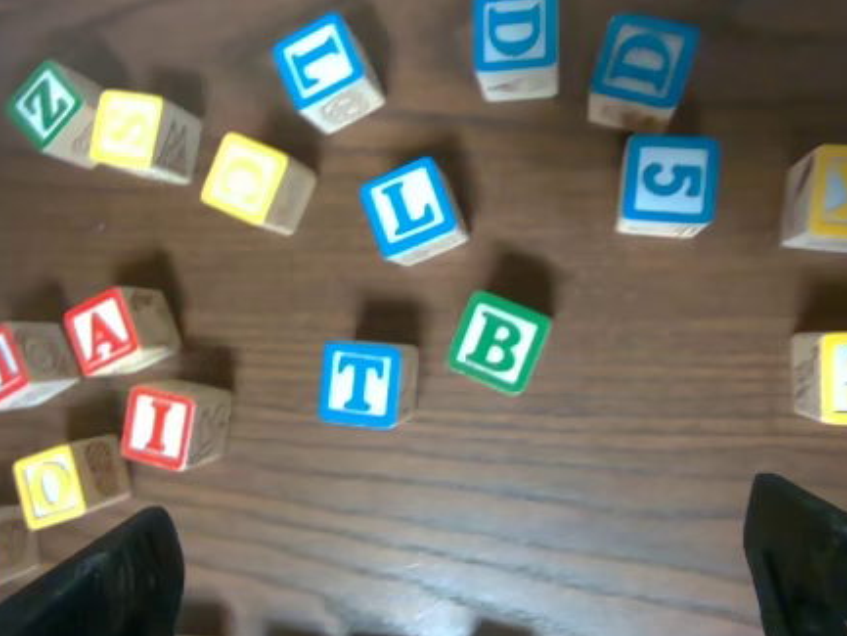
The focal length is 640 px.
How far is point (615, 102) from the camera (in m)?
0.225
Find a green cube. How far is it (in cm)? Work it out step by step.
Location: (503, 329)
Edge pixels: (482, 381), (514, 304)
Size in pixels = √((514 − 482)² + (381 − 304)²) = 83 px
Physical size ≈ 3.0 cm
Depth = focal length × physical size ÷ size in pixels = 640 × 3.0 ÷ 83 = 23.1 cm
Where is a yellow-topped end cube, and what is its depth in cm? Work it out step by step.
Location: (47, 476)
Edge pixels: (40, 453), (59, 521)
Size in pixels = √((59 − 40)² + (521 − 453)²) = 71 px
Physical size ≈ 2.9 cm
Depth = focal length × physical size ÷ size in pixels = 640 × 2.9 ÷ 71 = 26.1 cm
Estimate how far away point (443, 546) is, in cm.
26.0
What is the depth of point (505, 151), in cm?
26.0
